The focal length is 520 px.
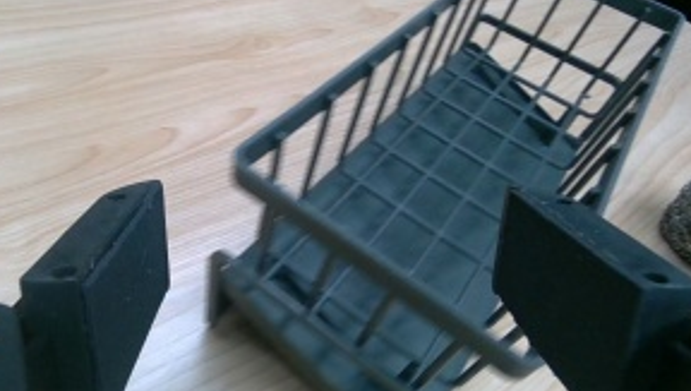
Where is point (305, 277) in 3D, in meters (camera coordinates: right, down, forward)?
(-0.016, 0.031, 0.198)

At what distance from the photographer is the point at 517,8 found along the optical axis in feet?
1.543

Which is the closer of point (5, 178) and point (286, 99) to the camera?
point (5, 178)

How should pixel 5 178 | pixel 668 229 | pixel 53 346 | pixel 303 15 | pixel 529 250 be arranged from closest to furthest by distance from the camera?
pixel 53 346, pixel 529 250, pixel 5 178, pixel 668 229, pixel 303 15

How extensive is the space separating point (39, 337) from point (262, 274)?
12.7 cm

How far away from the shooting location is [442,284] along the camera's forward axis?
9.07 inches

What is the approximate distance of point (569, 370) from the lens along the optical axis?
0.082m

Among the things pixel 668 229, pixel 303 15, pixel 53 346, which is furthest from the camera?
pixel 303 15

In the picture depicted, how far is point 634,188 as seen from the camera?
343 millimetres

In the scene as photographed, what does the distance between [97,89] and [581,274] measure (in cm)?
27.9

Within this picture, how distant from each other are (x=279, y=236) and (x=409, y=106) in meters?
0.129

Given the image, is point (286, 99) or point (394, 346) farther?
point (286, 99)

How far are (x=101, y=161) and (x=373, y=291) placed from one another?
0.495ft

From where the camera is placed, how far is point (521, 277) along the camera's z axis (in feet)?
0.303

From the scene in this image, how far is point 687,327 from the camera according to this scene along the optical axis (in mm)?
70

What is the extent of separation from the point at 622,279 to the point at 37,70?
31.0 cm

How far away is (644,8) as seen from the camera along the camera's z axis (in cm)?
27.4

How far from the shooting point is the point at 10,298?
0.197m

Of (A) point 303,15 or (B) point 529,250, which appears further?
(A) point 303,15

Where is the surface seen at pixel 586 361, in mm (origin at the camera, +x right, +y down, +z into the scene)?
(33, 23, 78)

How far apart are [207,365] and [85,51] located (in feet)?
0.691

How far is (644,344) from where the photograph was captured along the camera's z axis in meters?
0.070

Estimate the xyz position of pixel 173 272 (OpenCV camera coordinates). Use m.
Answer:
(-0.077, 0.034, 0.226)
